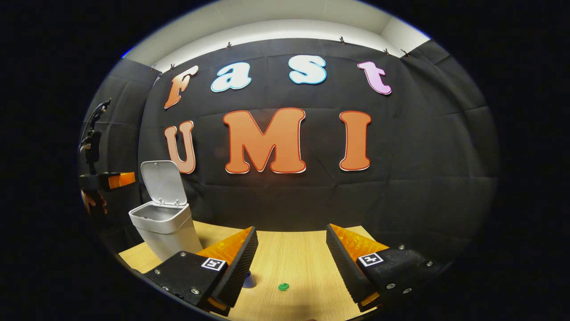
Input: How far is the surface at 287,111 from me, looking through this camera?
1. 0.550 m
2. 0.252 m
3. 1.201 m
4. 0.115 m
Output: 1
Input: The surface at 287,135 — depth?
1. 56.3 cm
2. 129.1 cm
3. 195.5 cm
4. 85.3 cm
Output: 1
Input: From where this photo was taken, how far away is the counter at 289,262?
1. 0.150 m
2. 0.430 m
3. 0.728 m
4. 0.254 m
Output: 2
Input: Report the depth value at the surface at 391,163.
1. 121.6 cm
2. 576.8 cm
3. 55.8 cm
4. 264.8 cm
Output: 3
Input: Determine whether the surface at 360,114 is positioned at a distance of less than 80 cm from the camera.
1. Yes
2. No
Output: 1
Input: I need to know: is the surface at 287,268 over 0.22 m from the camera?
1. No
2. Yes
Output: 2
